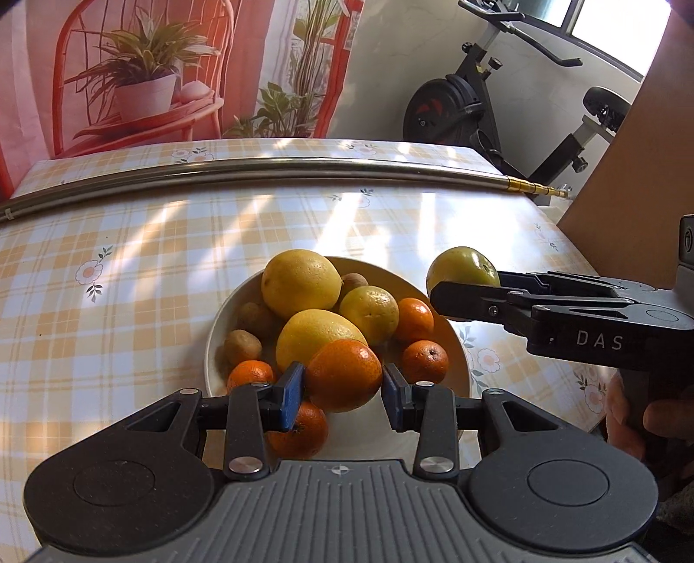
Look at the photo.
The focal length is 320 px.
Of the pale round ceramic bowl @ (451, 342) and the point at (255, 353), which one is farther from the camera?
The pale round ceramic bowl @ (451, 342)
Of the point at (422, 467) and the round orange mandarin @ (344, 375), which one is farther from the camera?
The round orange mandarin @ (344, 375)
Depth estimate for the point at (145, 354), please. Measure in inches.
8.4in
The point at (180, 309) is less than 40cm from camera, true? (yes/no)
Yes
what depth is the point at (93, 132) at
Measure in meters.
0.427m
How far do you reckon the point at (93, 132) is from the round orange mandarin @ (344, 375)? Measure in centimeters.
65.4cm
